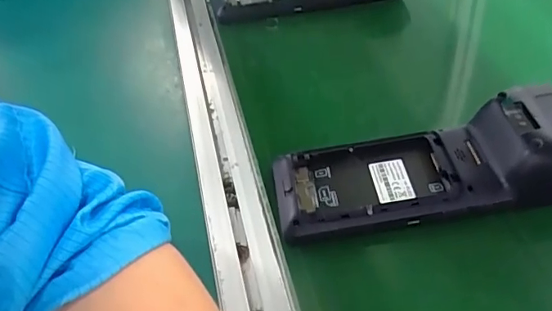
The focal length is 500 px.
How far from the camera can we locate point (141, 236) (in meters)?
0.278

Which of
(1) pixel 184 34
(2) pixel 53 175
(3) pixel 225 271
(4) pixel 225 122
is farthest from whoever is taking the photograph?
(1) pixel 184 34

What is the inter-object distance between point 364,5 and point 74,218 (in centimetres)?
40.3

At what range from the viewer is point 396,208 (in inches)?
13.21

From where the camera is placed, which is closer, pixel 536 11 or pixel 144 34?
pixel 144 34

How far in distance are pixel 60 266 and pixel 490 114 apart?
0.937 ft

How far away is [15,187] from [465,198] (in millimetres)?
268

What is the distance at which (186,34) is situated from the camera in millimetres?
553

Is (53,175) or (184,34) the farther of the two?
(184,34)

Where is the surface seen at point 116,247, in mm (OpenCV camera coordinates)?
(-82, 48, 269)

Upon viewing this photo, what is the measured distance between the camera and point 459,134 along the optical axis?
0.362 meters

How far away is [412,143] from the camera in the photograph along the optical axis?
1.242 ft

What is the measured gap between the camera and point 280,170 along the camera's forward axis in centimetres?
38.4

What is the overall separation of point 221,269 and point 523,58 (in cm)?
66.7

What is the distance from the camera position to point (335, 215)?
34.0 centimetres

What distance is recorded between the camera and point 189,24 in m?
0.569

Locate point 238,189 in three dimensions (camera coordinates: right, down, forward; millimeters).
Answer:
(-28, 26, 393)

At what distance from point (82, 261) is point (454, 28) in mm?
697

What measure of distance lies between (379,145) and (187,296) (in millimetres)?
190

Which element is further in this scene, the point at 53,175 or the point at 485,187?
the point at 485,187

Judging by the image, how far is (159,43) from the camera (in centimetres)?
53.9

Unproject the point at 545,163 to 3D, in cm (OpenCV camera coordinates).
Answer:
(17.6, 0.5, 31.4)

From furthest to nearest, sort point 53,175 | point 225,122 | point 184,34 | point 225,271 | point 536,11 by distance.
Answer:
point 536,11 > point 184,34 > point 225,122 > point 225,271 > point 53,175
